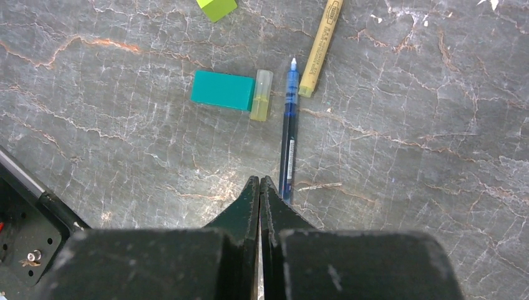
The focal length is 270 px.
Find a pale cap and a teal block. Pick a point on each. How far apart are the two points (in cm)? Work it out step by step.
Pale cap: pixel (261, 95), depth ≈ 21.0 cm
Teal block: pixel (222, 90), depth ≈ 21.2 cm
Difference in the image plane ≈ 3.1 cm
Depth difference = 21.2 - 21.0 = 0.2 cm
Straight-line distance = √(difference in the image plane² + depth difference²) = √(3.1² + 0.2²) = 3.1 cm
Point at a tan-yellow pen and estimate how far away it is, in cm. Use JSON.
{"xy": [319, 50], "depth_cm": 19.7}
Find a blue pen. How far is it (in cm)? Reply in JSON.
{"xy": [289, 128], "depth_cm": 20.6}
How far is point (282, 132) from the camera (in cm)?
21.0
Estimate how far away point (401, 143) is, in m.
0.194
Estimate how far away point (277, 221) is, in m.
0.084
